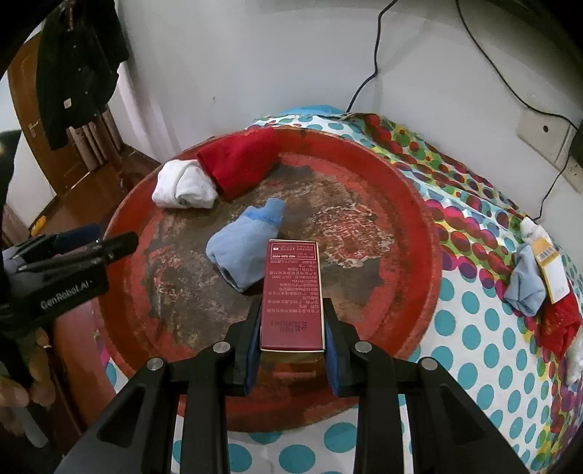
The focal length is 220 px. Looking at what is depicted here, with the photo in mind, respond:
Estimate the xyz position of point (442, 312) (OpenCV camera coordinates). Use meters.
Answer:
(0.134, 0.055, 0.158)

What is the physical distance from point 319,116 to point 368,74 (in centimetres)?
11.0

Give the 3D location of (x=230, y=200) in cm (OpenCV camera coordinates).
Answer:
(-6.6, -5.4, 23.8)

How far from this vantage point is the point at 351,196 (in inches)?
9.14

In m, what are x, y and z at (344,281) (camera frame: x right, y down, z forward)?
(0.044, 0.025, 0.176)

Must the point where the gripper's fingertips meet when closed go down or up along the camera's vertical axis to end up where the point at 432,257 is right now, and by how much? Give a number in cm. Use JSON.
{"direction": "up", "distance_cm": 3.0}

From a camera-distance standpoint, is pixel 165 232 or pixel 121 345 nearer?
pixel 121 345

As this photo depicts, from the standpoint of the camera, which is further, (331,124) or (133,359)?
(331,124)

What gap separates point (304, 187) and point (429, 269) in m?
0.159

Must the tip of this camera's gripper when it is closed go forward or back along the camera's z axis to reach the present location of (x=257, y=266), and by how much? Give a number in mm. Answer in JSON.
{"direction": "forward", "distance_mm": 31}

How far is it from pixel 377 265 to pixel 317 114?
0.887 feet

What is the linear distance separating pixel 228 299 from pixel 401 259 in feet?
0.488

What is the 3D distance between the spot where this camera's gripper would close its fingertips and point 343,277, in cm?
6.6

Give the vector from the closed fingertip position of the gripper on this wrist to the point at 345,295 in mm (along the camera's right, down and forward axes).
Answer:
(42, -1, 39)

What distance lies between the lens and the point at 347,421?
12.1cm

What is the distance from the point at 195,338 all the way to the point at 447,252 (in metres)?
0.249

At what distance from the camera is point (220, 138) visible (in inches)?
9.97

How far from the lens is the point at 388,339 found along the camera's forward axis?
0.444 feet

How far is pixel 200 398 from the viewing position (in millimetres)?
52

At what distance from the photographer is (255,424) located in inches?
3.78

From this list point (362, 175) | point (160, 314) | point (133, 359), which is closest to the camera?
point (133, 359)

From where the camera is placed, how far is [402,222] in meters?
0.193

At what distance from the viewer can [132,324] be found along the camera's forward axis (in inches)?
5.99

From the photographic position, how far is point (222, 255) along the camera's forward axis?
158 mm

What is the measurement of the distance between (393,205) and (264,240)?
0.136m

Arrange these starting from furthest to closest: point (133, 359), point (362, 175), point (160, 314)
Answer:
point (362, 175)
point (160, 314)
point (133, 359)
